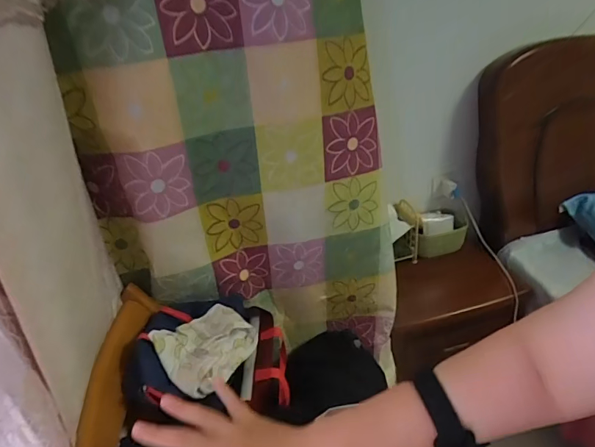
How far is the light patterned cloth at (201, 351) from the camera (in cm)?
74.0
